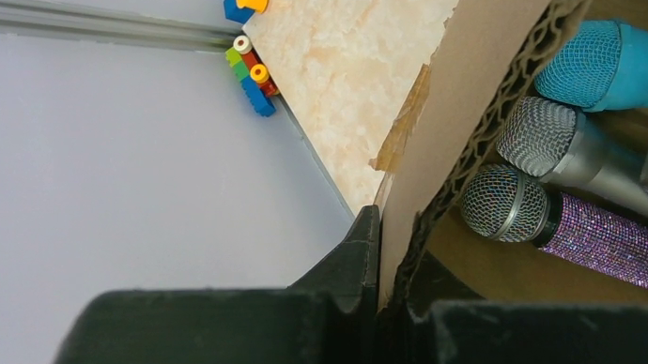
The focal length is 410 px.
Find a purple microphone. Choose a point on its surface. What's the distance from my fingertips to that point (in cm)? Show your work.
Where the fingertips would meet: pixel (383, 221), depth ≈ 14.9 cm
Purple microphone: pixel (513, 212), depth ≈ 24.1 cm
Forward = object depth - fingertip depth = 24.1 - 14.9 = 9.2 cm
Right of the fingertips ≈ 7.7 cm
Down from the fingertips ≈ 0.7 cm
Distance = sqrt(forward^2 + right^2 + down^2) = sqrt(9.2^2 + 7.7^2 + 0.7^2) = 12.0 cm
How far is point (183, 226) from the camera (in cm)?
46.4
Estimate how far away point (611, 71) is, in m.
0.21
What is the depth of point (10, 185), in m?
0.38
